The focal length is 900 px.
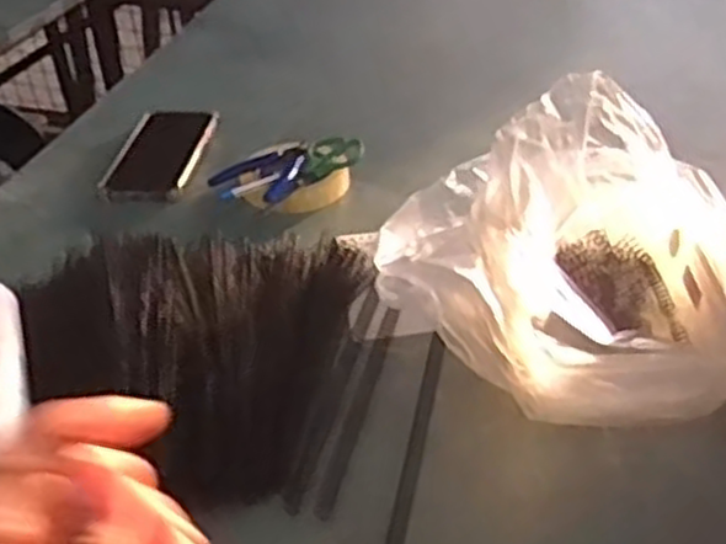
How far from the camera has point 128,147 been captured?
3.328 feet

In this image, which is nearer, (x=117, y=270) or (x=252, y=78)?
(x=117, y=270)

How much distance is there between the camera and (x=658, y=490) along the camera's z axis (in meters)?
0.61

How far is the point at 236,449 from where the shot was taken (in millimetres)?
640

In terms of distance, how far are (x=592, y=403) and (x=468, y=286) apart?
0.409 feet

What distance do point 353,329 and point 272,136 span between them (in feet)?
1.22

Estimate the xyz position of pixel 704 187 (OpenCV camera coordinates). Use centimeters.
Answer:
(29.5, -7.3, 75.3)

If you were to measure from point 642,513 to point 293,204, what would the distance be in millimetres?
459

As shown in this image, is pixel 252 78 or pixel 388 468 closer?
pixel 388 468

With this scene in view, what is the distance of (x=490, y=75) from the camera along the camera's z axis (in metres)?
1.21

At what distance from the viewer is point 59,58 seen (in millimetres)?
2735

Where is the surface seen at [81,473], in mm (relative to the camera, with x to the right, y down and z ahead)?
(-75, 55, 256)

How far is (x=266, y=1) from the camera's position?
1350 mm

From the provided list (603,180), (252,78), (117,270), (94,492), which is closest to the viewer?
(94,492)

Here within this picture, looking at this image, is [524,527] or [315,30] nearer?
[524,527]

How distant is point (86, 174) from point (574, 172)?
50.4 cm

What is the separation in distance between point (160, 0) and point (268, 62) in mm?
1681

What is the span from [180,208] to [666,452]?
0.52 meters

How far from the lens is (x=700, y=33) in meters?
1.14

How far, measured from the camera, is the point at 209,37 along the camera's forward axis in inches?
50.85

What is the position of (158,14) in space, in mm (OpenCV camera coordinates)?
(-595, -762, 2816)

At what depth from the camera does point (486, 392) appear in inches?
26.17

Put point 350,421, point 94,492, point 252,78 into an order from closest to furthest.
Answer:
point 94,492 → point 350,421 → point 252,78
